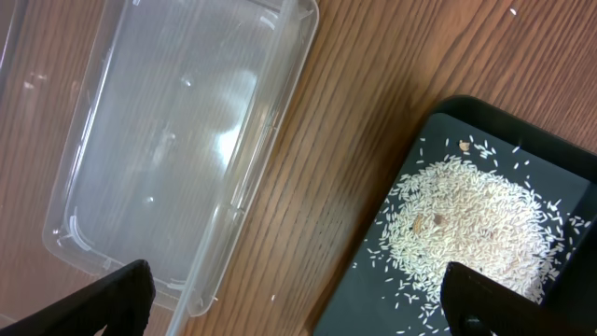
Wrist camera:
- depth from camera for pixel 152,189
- Approx. 294 mm
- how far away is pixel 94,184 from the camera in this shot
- Approx. 301 mm
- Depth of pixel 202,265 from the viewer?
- Approx. 296 mm
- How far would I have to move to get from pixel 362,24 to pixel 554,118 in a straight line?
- Approx. 179 mm
